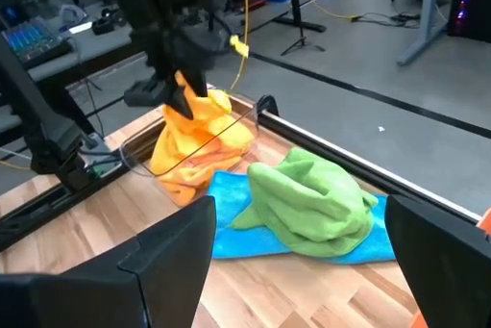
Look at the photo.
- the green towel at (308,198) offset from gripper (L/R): 33 millimetres to the right
